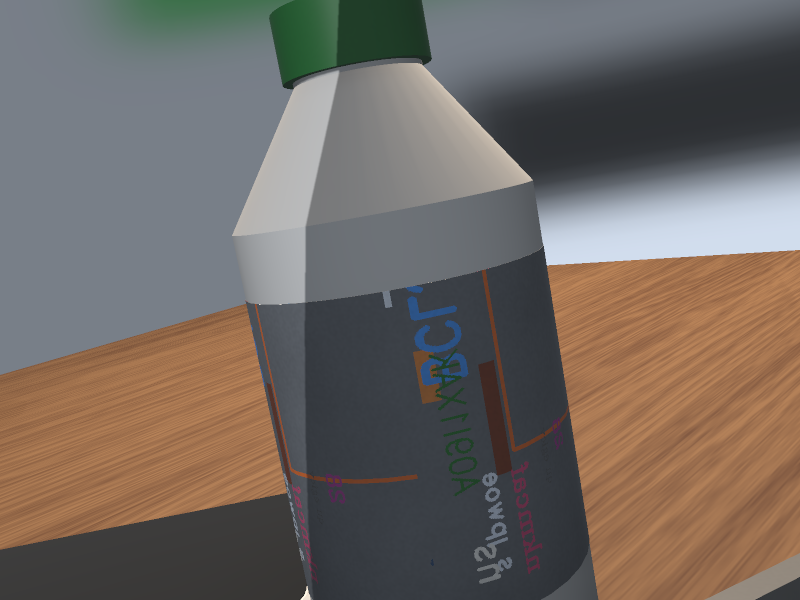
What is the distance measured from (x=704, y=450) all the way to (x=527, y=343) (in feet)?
0.395

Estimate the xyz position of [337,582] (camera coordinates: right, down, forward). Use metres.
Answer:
(-0.012, 0.053, 0.149)

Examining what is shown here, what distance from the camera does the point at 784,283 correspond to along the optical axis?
0.437 m

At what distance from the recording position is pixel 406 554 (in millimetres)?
140

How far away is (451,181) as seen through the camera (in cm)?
13.5

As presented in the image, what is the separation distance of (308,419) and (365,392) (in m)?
0.014

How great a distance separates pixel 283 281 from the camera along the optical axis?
13.9 cm

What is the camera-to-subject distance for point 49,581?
209 millimetres

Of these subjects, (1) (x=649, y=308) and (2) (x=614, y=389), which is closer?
(2) (x=614, y=389)

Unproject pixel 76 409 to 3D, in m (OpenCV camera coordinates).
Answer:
(-0.185, 0.063, 0.451)

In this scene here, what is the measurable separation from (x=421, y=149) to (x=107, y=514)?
20.1cm

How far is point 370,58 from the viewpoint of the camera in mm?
142

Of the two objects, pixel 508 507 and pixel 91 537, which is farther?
pixel 91 537

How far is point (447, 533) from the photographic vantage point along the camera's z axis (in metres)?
0.139

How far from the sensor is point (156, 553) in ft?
0.704
